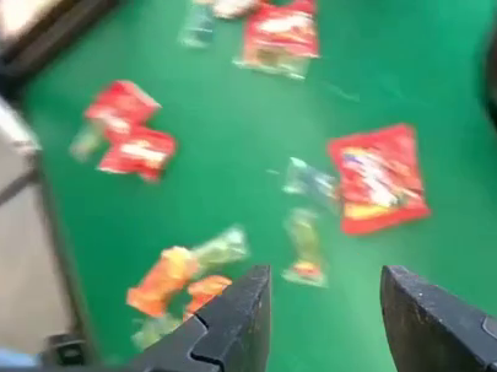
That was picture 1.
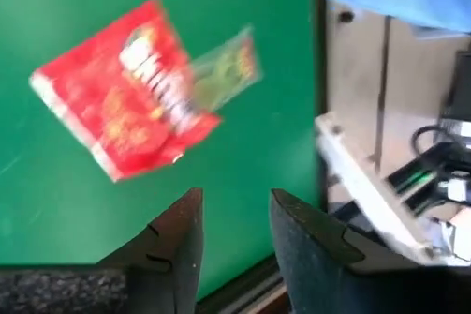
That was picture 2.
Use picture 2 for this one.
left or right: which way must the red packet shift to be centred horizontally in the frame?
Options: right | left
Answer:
right
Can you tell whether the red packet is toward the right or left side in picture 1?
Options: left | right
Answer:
right
